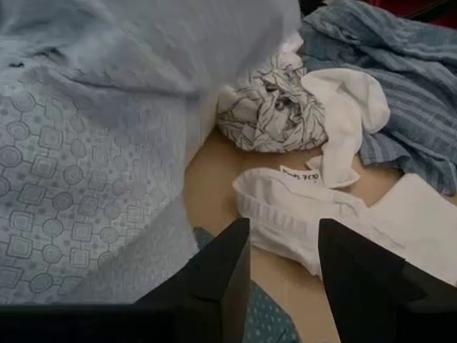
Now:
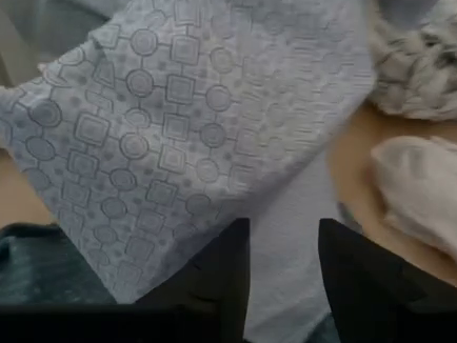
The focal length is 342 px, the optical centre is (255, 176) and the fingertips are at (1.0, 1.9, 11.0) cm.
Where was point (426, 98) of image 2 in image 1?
[272, 134]
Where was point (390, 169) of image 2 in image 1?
[247, 197]
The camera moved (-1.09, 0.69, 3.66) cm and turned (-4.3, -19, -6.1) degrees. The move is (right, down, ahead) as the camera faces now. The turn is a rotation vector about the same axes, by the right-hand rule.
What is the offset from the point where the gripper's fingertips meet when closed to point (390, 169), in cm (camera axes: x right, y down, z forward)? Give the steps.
Same point in image 1: (247, 197)
Lens distortion: small
Without the rotation = (247, 197) rotated by (4.3, 19, 6.1) degrees = (363, 177)
Disparity in x = 363 - 390 = -27 px
Pixels from centre = 363 - 255 = 108 px
Depth = (focal length * move right - pixels from centre * move ahead) / disparity = (342 * (-1.09) - 108 * 3.66) / (-27) = (-372.78 - 395.28) / (-27) = -768.06 / (-27) = 28.4 cm
Right of the camera = (x - centre x) * depth / focal length = (390 - 255) * 28.4 / 342 = 11.2 cm
Down from the camera = (y - centre y) * depth / focal length = (169 - 176) * 28.4 / 342 = -0.6 cm
From the fingertips = (right, down, depth) - fingertips = (11.2, -0.6, 28.4) - (1.0, 1.9, 11.0) = (10.2, -2.5, 17.4) cm
If I closed now, would that point be between the fingertips? no
